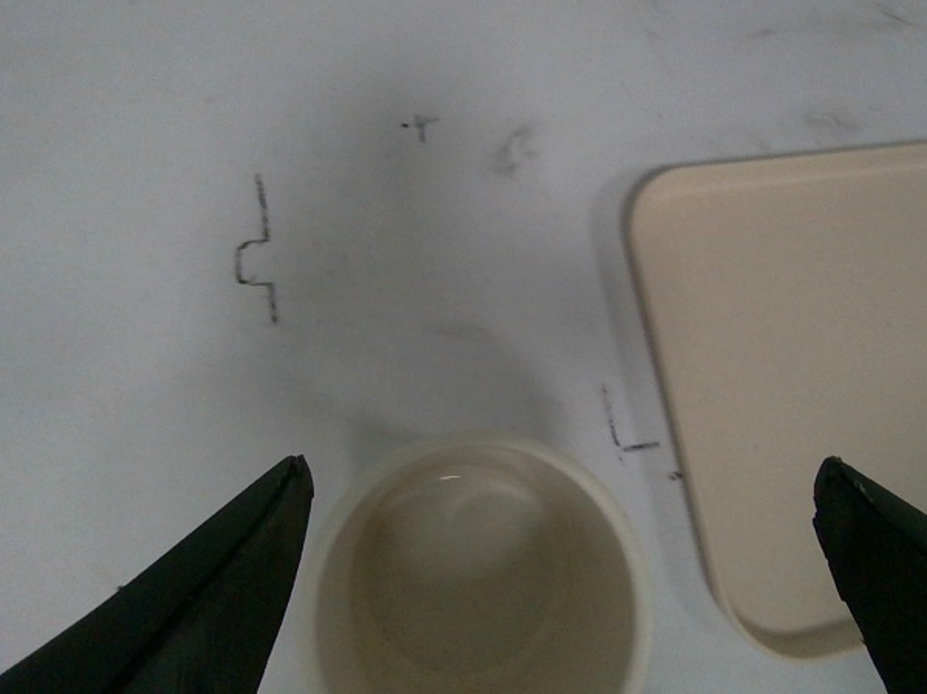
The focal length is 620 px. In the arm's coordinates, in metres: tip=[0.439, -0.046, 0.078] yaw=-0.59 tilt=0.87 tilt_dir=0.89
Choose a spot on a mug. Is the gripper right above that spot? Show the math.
Mug: at (482, 572)
Where the gripper would land: (468, 513)
Gap right in the image ~ 0.006 m
Gap up in the image ~ -0.022 m
Image right, in the arm's axes = (cos(yaw), sin(yaw)) = (cos(-0.59), sin(-0.59)) = (0.831, -0.556)
Image up, in the arm's axes = (-sin(yaw), cos(yaw)) = (0.556, 0.831)
Move = gap right * image right + gap up * image up = 0.006 * (0.831, -0.556) + (-0.022) * (0.556, 0.831) = (-0.007, -0.022) m
New position = tip + move = (0.439, -0.046) + (-0.007, -0.022) = (0.432, -0.068) m
Length of the move = sqrt((-0.007)**2 + (-0.022)**2) = 0.023 m
Lined up (within 0.02 m)? 0.023 >= 0.02, so no
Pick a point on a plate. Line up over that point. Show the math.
Plate: at (836, 387)
Where the gripper would land: (468, 513)
Gap right in the image ~ 0.166 m
Gap up in the image ~ 0.058 m
Image right, in the arm's axes = (cos(yaw), sin(yaw)) = (cos(-0.59), sin(-0.59)) = (0.831, -0.556)
Image up, in the arm's axes = (-sin(yaw), cos(yaw)) = (0.556, 0.831)
Move = gap right * image right + gap up * image up = 0.166 * (0.831, -0.556) + 0.058 * (0.556, 0.831) = (0.170, -0.044) m
New position = tip + move = (0.439, -0.046) + (0.170, -0.044) = (0.609, -0.090) m
Length of the move = sqrt(0.170**2 + (-0.044)**2) = 0.176 m
Already lined up (within 0.02 m)? 0.176 >= 0.02, so no
